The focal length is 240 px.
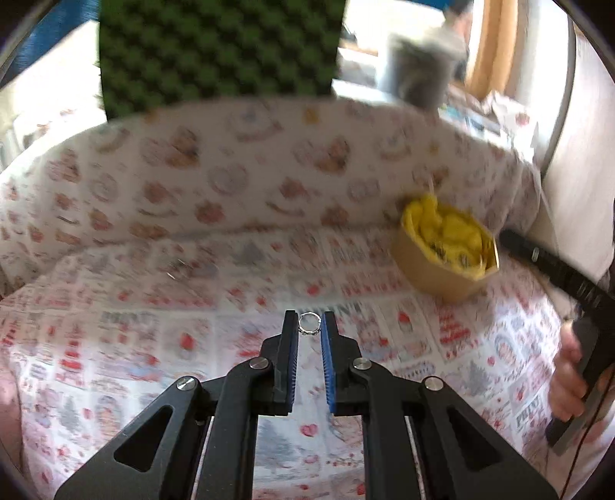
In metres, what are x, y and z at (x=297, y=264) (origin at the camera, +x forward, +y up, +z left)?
(0.217, -0.007, 0.008)

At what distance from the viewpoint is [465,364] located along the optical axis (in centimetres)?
15.4

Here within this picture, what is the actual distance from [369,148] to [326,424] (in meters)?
0.223

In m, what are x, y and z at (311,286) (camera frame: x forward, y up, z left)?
(0.201, -0.025, -0.004)

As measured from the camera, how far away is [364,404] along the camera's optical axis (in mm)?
64

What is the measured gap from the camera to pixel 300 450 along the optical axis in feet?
0.358

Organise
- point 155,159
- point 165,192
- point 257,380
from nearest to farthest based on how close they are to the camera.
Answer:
point 257,380 → point 155,159 → point 165,192

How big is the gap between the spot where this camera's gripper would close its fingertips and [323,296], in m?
0.066

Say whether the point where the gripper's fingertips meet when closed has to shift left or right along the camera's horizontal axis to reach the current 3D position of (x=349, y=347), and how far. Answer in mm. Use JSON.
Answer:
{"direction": "right", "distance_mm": 18}

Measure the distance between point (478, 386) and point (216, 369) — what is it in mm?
211

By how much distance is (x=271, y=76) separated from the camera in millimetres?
119

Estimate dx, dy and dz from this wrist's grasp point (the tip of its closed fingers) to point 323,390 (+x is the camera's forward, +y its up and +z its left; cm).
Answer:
(1.1, -5.6, -1.2)

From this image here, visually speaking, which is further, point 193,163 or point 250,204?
point 250,204

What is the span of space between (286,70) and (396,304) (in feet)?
0.664

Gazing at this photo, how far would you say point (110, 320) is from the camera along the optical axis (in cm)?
14.4

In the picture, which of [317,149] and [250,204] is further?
[250,204]

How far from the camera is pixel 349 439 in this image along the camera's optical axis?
11.6 cm

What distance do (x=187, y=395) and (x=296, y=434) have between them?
0.093 meters

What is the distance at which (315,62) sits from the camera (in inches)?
4.55

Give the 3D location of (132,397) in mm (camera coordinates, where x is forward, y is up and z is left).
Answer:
(109, -99, 122)

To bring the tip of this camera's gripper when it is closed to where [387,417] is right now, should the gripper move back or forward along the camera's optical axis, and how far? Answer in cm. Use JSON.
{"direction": "back", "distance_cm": 7.9}

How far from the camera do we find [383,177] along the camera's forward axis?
22.2 cm

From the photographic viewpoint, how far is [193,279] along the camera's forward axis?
0.621 ft

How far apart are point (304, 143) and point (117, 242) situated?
0.229 m

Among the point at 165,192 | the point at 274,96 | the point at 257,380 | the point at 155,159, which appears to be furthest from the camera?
the point at 165,192

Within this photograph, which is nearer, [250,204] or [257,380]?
[257,380]

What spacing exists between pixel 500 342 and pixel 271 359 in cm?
22.8
